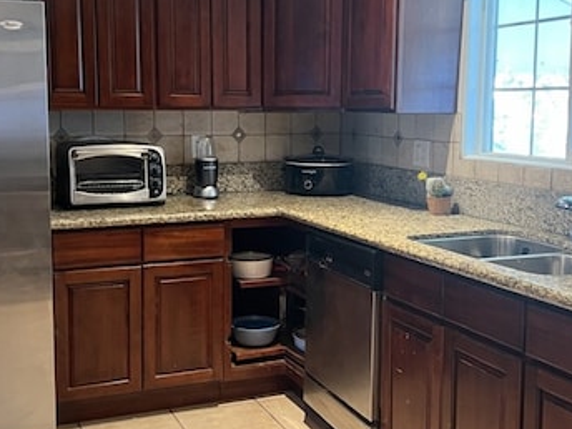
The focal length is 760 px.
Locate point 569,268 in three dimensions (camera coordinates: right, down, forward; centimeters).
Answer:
(93, 18, 251)

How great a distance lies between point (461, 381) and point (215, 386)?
1.49 meters

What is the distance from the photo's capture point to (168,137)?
3826 millimetres

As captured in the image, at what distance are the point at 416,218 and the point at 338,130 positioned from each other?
118 cm

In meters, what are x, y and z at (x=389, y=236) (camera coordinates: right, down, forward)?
(0.37, 0.08, 2.73)

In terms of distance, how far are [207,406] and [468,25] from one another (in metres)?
2.05

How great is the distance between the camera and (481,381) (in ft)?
7.39

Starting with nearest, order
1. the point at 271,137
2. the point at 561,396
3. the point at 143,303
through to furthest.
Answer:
the point at 561,396, the point at 143,303, the point at 271,137

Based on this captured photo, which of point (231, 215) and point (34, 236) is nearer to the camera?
point (34, 236)

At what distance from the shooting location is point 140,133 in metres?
3.76

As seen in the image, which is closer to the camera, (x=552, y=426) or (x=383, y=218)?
(x=552, y=426)

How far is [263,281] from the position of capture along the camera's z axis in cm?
352

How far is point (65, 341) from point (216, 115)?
1401 mm

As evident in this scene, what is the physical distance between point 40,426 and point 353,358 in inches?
48.4

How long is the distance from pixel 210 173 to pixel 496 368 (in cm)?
191

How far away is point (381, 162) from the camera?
382cm

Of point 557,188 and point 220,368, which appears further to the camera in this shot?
point 220,368

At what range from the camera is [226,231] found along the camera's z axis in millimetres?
3372

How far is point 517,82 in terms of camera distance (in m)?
3.06

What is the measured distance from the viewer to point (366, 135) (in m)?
3.96

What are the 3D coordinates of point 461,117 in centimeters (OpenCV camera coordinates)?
(75, -42, 325)

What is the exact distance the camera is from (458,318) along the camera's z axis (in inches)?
92.1

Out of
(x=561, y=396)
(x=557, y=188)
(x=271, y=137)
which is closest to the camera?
(x=561, y=396)
